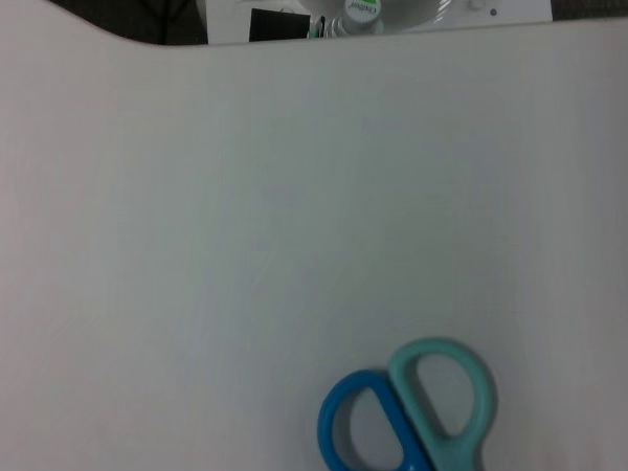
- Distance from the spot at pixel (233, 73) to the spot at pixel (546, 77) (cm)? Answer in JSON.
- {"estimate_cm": 9.9}
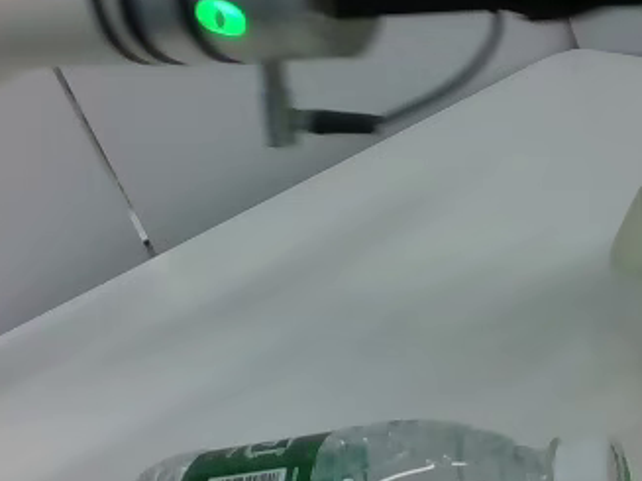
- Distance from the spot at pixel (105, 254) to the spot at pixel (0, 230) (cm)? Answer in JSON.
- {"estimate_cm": 7.3}
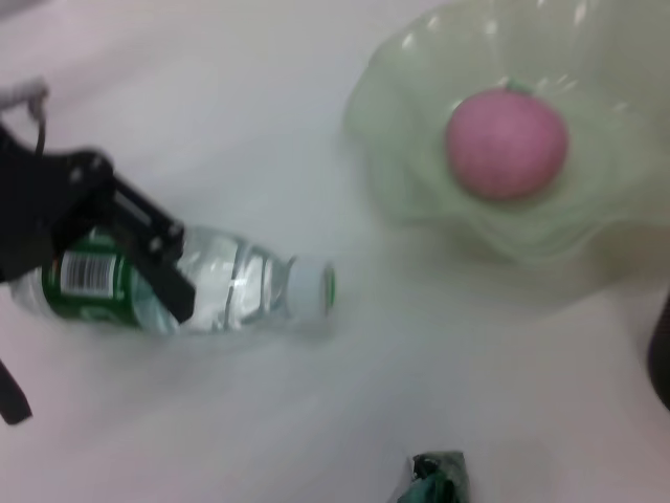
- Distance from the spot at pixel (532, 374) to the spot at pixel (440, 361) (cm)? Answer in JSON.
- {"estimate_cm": 4.5}
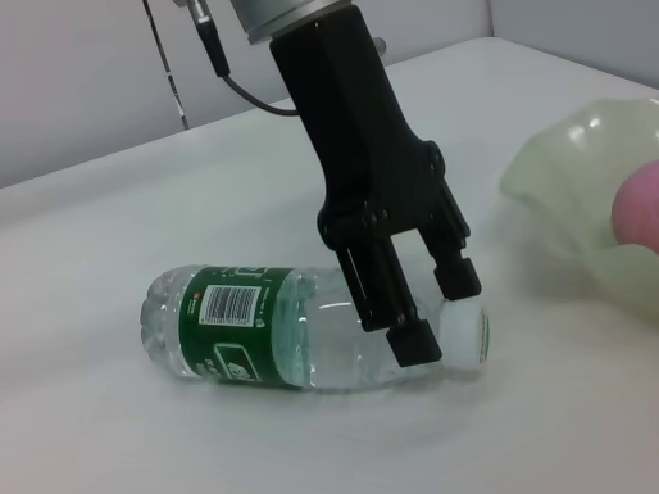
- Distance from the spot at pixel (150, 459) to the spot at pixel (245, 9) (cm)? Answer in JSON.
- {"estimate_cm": 21.9}
